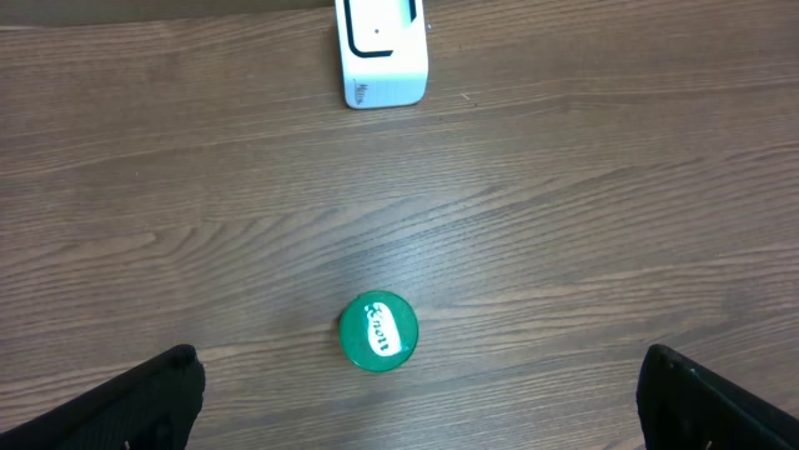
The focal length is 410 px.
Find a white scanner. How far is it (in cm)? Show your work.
Position in the image: (381, 24)
Edge pixels: (341, 55), (426, 48)
Apparent size = sqrt((426 - 341)^2 + (55 - 48)^2) = 85 px
True size ≈ 8.8 cm
Distance = focal length * true size / apparent size = 410 * 8.8 / 85 = 42.4 cm
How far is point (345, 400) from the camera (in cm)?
39.3
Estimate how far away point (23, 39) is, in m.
0.447
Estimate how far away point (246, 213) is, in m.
0.426
